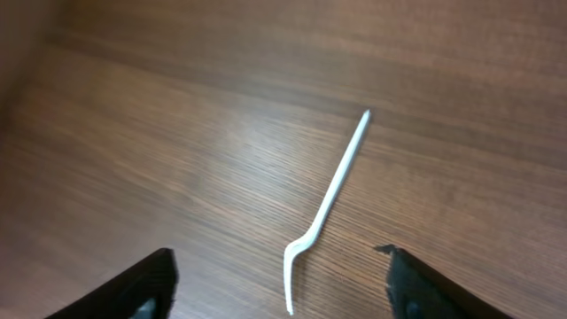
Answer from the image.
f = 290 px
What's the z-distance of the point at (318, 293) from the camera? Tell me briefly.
From where the picture was taken, the point at (318, 293) is about 22.5 centimetres away.
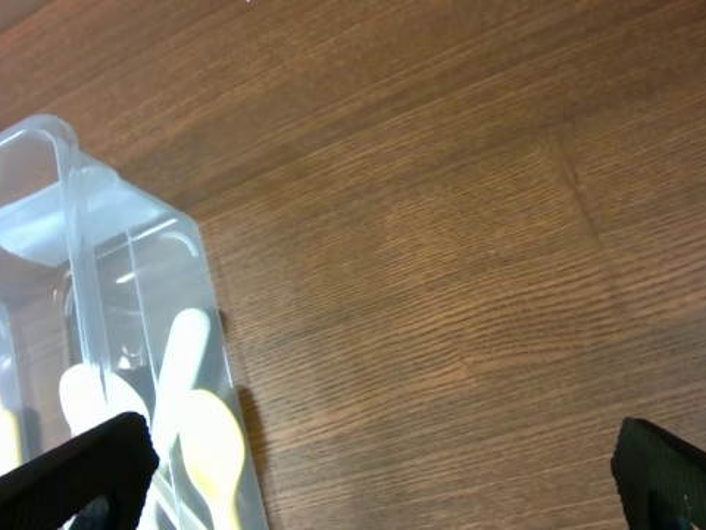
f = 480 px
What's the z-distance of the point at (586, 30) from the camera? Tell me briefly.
From where the picture was taken, the point at (586, 30) is about 23.7 centimetres away.
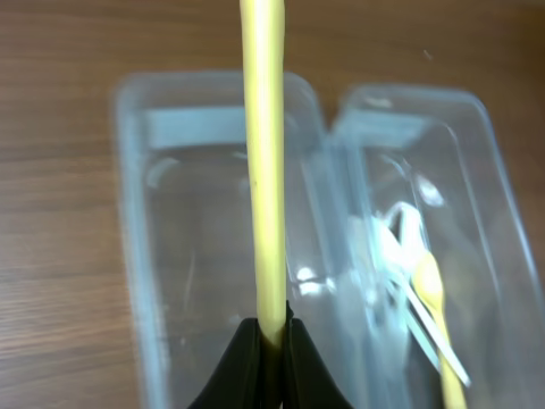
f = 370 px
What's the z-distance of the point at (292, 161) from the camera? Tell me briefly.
From where the picture was taken, the point at (292, 161) is about 34.7 centimetres away.
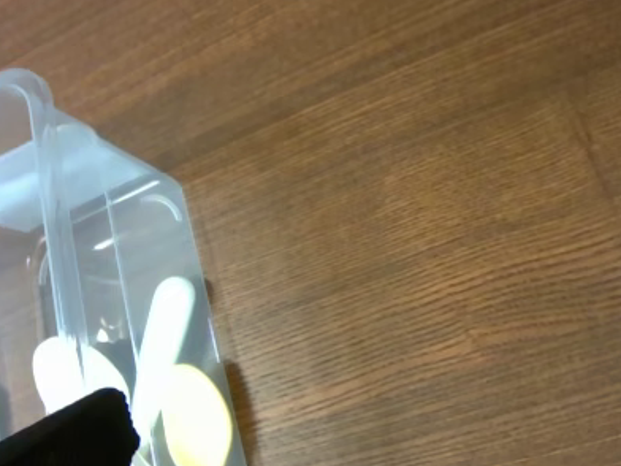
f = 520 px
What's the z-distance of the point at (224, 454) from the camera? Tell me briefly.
From where the picture was taken, the point at (224, 454) is about 23.7 centimetres away.
